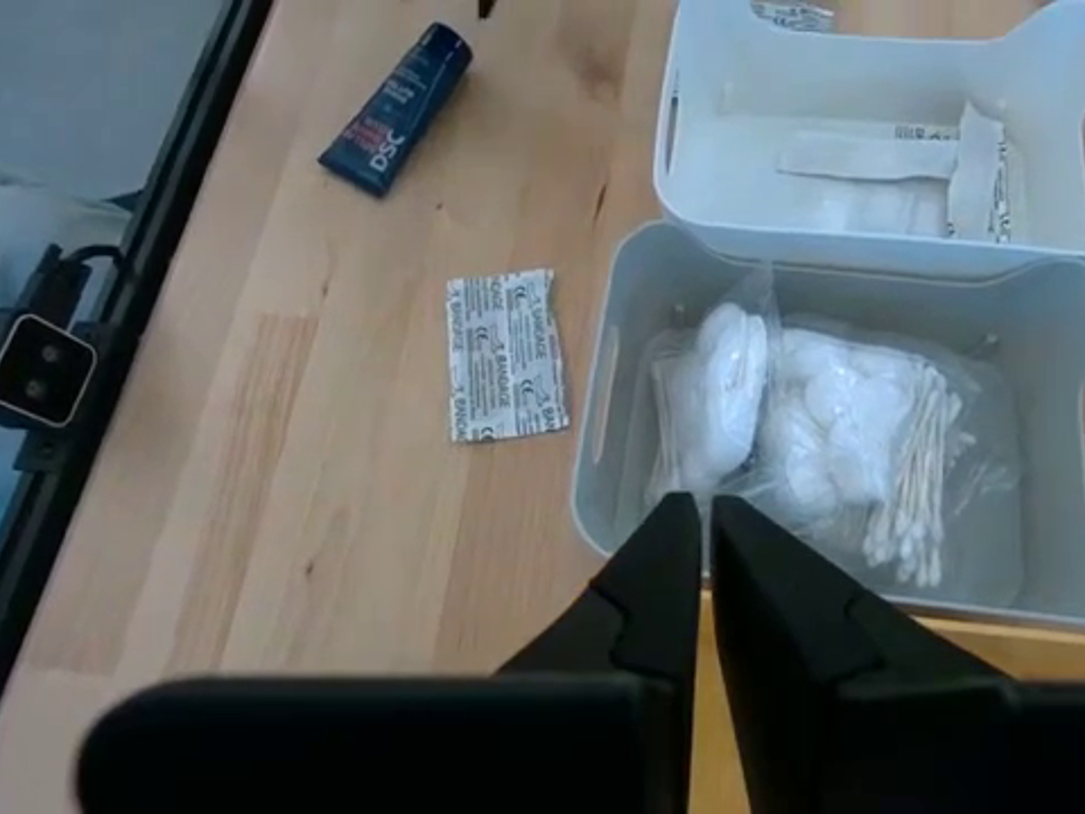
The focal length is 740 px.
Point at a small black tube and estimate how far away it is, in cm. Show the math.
Location: (365, 157)
Edge pixels: (348, 180), (464, 41)
Span in the image = √((464 − 348)² + (180 − 41)²) = 181 px
Actual span ≈ 10.3 cm
Distance = focal length × actual span / span in the image = 740 × 10.3 / 181 = 42.1 cm
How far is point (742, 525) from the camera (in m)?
0.093
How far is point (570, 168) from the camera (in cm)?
40.6
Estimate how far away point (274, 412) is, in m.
0.361
